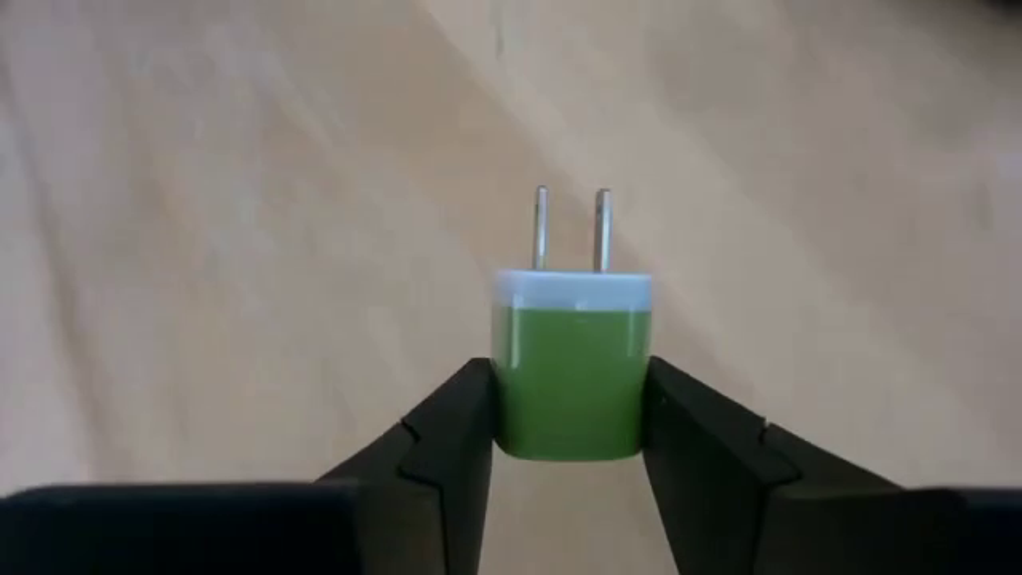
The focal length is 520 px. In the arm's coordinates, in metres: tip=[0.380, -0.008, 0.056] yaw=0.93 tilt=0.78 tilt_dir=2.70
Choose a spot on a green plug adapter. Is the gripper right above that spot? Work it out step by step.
Green plug adapter: at (570, 372)
Going straight down, the gripper lands at: (563, 378)
Offset right in the image ≈ 0.003 m
Offset up in the image ≈ -0.004 m
Image right, in the arm's axes = (cos(yaw), sin(yaw)) = (cos(0.93), sin(0.93)) = (0.598, 0.802)
Image up, in the arm's axes = (-sin(yaw), cos(yaw)) = (-0.802, 0.598)
Move = offset right × image right + offset up × image up = 0.003 × (0.598, 0.802) + (-0.004) × (-0.802, 0.598) = (0.005, 0.000) m
New position = tip + move = (0.380, -0.008) + (0.005, 0.000) = (0.385, -0.008) m
Length of the move = √(0.005² + 0.000²) = 0.005 m
Lined up (within 0.02 m)? 0.005 < 0.02, so yes
